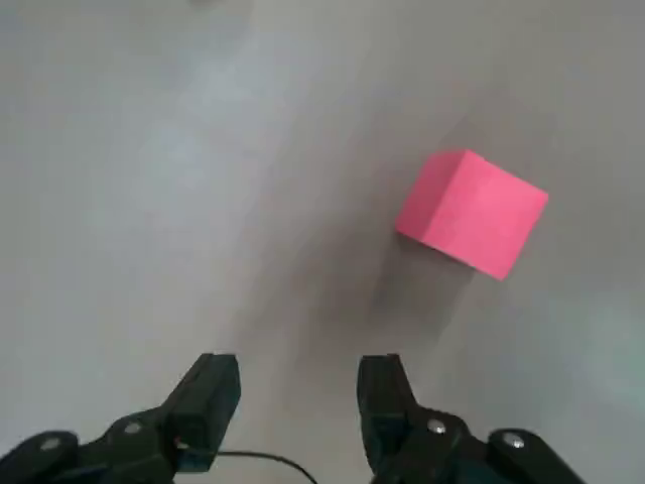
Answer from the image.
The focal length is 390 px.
less depth (pixel (617, 286) vs pixel (162, 172)): Pixel (162, 172)
pixel (177, 170) distance from viewpoint: 10.2 inches
sensor-to-pixel (393, 318) distance: 11.7 inches
pixel (275, 62) observed depth: 10.0 inches
measured depth of pixel (66, 357): 10.7 inches
